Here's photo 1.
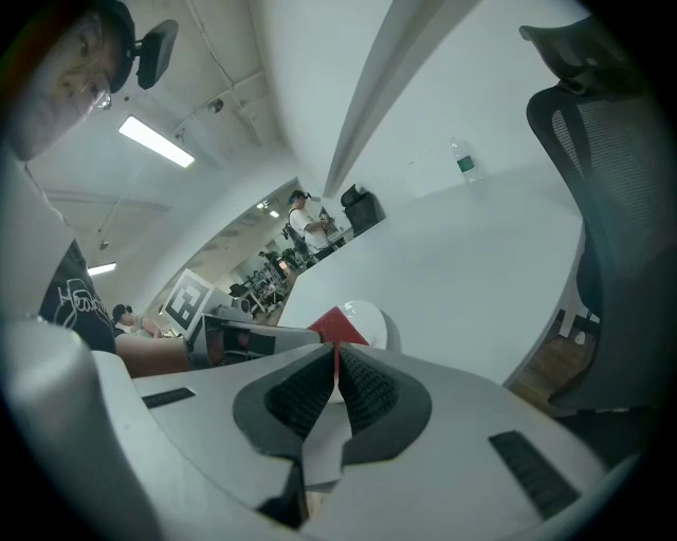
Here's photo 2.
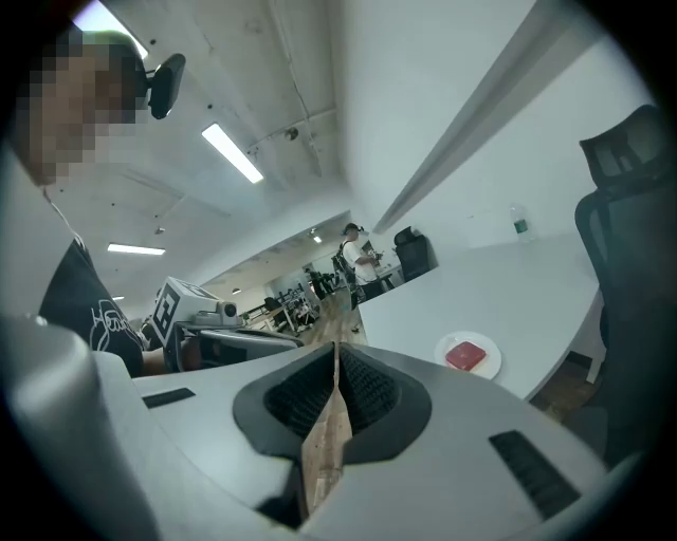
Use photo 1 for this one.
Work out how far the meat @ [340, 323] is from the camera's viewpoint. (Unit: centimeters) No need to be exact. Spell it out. seventeen centimetres
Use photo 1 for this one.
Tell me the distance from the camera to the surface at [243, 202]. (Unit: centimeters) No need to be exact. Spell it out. two hundred sixty-eight centimetres
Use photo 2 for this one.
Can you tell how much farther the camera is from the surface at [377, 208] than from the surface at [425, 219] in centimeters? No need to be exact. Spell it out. seventy-nine centimetres
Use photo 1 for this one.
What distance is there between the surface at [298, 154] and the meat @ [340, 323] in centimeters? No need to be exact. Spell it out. three hundred centimetres
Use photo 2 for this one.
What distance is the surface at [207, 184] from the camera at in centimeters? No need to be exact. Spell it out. two hundred ten centimetres
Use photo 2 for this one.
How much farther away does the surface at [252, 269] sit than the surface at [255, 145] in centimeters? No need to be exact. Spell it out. two hundred eighty-one centimetres
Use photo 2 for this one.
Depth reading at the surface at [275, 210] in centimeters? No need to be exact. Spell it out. three hundred twenty-three centimetres
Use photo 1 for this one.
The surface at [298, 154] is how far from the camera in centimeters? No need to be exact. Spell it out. two hundred thirty-two centimetres
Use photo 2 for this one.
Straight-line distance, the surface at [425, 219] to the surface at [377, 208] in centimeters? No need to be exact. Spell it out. ninety-three centimetres
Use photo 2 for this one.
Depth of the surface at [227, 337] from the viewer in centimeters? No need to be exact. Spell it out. thirteen centimetres
